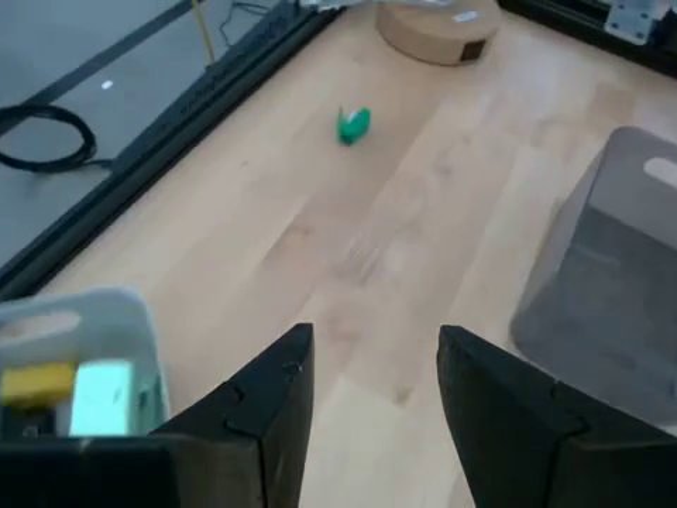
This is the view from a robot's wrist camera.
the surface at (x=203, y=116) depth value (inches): 15
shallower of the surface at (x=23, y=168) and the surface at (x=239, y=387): surface at (x=239, y=387)
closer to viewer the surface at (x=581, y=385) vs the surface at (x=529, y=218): surface at (x=581, y=385)
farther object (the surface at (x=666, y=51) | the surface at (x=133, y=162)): surface at (x=666, y=51)
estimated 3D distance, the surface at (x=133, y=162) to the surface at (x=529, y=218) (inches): 13
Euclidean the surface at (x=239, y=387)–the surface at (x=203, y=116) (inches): 14
